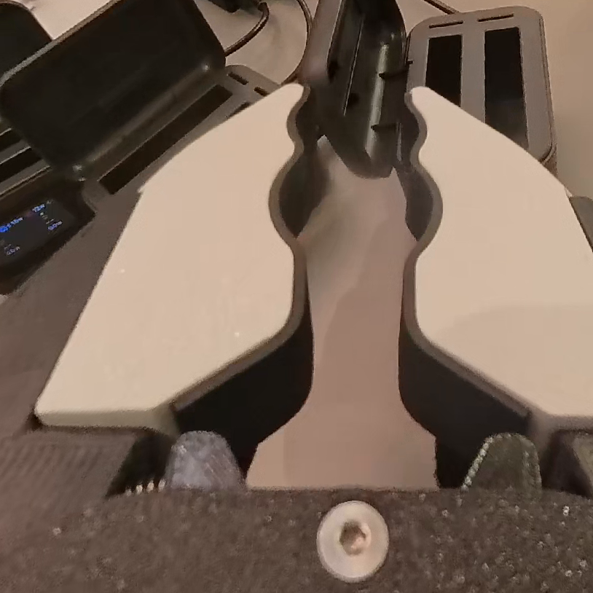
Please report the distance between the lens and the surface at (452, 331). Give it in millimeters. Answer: 74 millimeters
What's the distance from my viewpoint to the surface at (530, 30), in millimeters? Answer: 172 millimeters
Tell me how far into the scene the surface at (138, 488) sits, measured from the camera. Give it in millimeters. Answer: 71 millimeters
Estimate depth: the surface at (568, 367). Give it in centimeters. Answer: 6.9 centimeters
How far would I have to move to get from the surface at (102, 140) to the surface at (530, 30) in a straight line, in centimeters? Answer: 16.1 centimeters
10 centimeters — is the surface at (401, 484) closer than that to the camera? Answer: No
